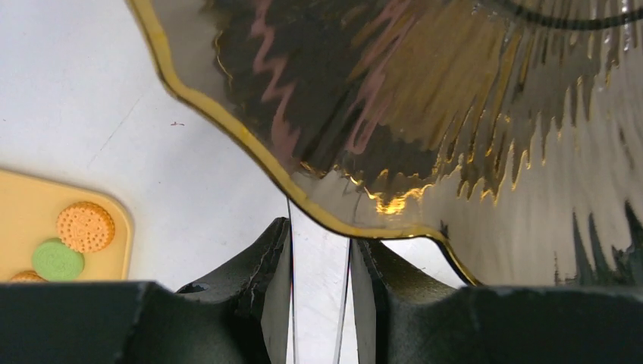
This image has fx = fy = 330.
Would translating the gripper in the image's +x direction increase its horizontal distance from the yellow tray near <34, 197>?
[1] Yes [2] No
1
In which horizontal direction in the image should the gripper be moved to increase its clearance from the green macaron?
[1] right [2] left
1
